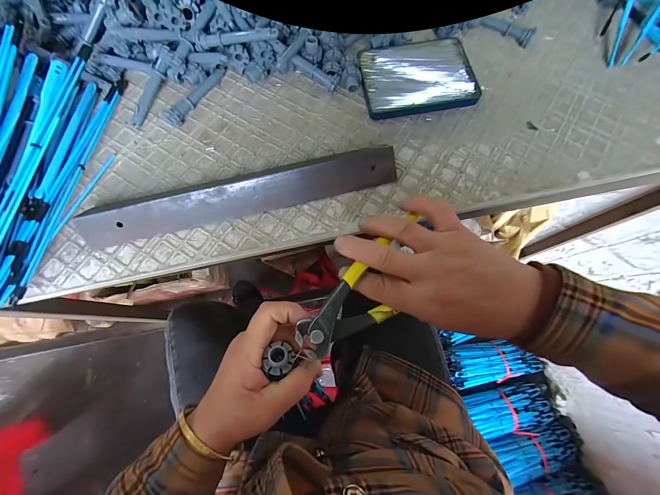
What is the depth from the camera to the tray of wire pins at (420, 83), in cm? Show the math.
Edges: (362, 89), (473, 72)
Physical size across the line of sight ~ 13.2 cm
Apparent size = sqrt((473 - 362)**2 + (89 - 72)**2) = 112 px
Focal length ~ 280 px
Distance = focal length * physical size / apparent size = 280 * 13.2 / 112 = 33.0 cm
